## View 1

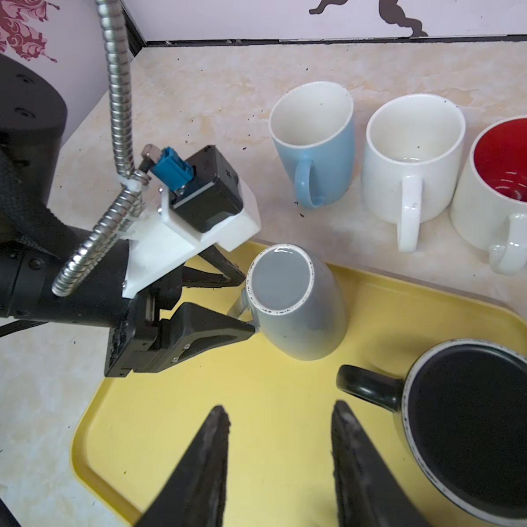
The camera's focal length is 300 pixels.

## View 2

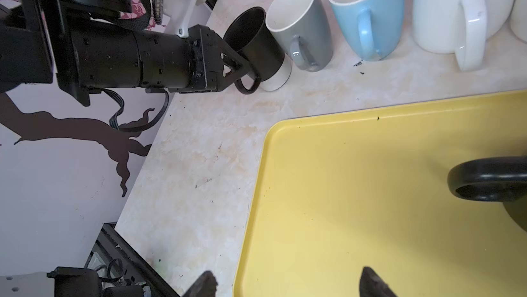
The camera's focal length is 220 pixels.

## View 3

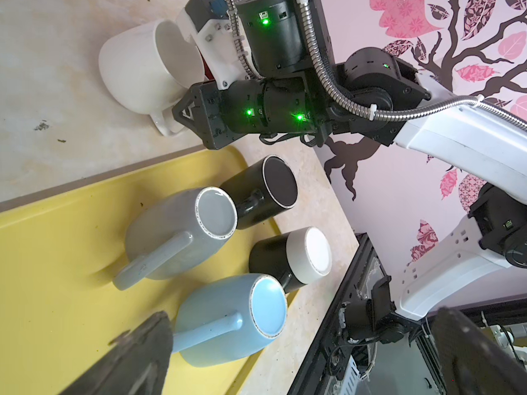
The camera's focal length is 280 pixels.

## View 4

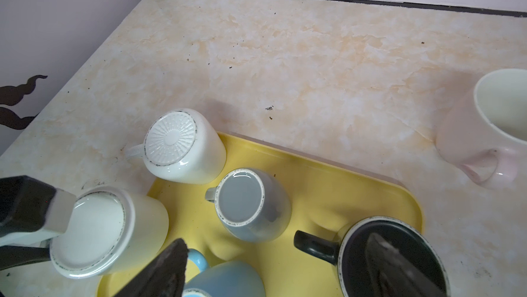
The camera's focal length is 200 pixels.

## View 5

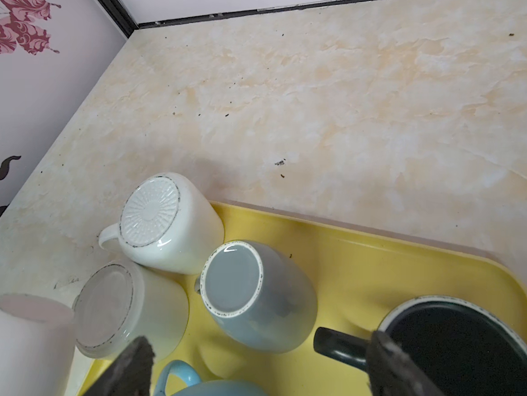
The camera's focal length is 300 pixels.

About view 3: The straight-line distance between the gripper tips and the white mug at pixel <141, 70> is three hundred twenty-six millimetres.
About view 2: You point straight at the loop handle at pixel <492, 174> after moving one hundred thirty-seven millimetres right and fifteen millimetres up.
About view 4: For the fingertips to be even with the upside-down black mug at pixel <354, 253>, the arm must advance forty-six millimetres.
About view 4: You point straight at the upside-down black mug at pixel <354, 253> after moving sixty-four millimetres right and sixty-nine millimetres down.
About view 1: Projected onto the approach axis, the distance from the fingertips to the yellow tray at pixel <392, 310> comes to one hundred sixty-eight millimetres.
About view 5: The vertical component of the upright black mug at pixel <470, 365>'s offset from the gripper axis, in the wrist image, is sixty millimetres down.
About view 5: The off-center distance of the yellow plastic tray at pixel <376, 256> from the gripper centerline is one hundred ten millimetres right.
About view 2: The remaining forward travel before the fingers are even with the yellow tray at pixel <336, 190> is one hundred seventy-five millimetres.
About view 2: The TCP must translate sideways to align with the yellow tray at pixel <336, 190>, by sixty-three millimetres right.
